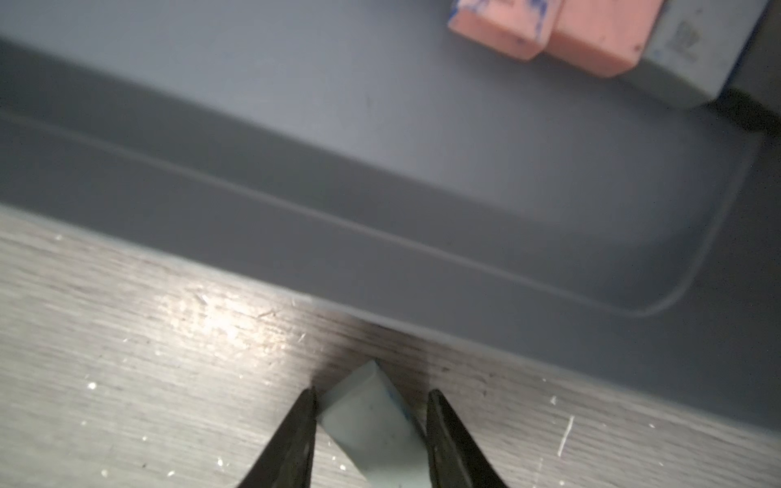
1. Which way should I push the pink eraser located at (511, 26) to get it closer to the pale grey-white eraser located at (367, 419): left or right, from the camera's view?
Left
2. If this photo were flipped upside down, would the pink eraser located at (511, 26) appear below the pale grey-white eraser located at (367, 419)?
Yes
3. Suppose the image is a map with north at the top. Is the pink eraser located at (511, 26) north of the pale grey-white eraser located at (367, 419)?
Yes
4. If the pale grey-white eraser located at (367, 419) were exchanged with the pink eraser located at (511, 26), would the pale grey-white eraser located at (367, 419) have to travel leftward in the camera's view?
No
